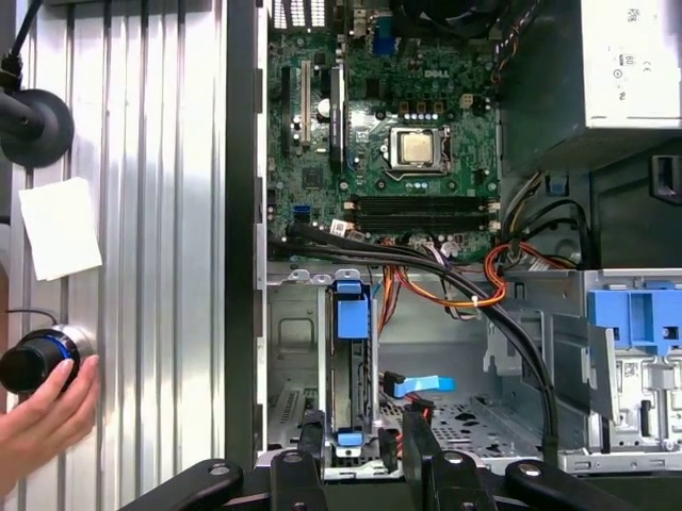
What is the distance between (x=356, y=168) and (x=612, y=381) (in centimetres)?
29.2

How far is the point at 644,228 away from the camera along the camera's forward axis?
1.235 feet

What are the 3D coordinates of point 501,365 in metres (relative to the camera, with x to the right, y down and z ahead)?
(0.151, 0.099, 0.395)

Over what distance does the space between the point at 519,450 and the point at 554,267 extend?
0.18 metres

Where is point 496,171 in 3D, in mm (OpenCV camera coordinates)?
(165, -95, 447)

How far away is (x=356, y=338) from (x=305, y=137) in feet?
0.76

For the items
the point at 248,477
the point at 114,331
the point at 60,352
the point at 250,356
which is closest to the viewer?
the point at 248,477

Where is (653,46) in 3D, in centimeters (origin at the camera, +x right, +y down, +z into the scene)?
(23.2, -15.9, 30.9)

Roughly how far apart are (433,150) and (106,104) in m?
0.35

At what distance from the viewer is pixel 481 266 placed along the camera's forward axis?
44.2cm

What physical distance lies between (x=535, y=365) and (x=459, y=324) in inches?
5.15

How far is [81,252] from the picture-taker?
1.446 ft

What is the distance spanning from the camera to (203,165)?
1.484 feet

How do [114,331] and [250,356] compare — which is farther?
[114,331]

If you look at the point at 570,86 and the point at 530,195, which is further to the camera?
the point at 530,195

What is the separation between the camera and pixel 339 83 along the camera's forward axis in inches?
14.64

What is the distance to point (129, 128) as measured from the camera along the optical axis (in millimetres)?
451

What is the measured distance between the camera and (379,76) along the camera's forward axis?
446 millimetres

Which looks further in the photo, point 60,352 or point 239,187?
point 60,352

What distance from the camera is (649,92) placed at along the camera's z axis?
0.31 meters

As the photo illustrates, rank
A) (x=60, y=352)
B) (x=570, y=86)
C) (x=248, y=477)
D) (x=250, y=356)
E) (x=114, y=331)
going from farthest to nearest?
(x=114, y=331), (x=60, y=352), (x=570, y=86), (x=250, y=356), (x=248, y=477)

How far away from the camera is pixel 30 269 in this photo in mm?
441

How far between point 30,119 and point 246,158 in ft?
0.97
